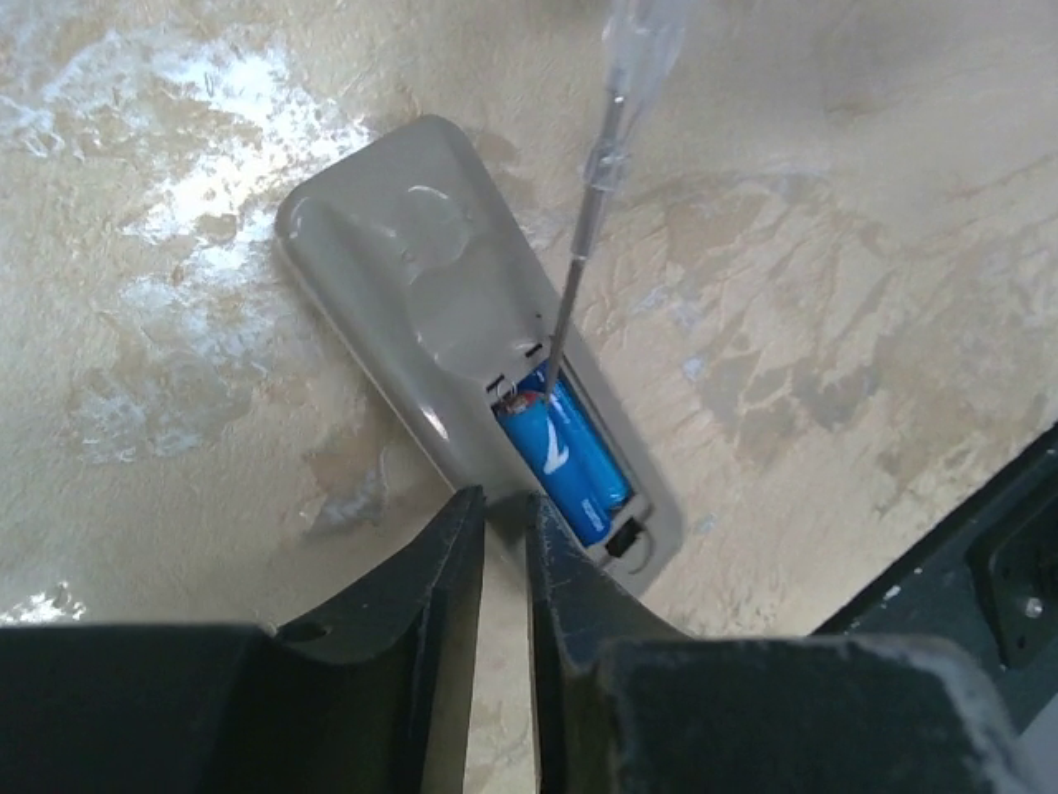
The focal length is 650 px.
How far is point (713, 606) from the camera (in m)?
0.224
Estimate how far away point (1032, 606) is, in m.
0.290
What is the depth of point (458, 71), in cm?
16.2
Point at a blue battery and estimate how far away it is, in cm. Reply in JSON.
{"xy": [523, 417], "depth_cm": 15.1}
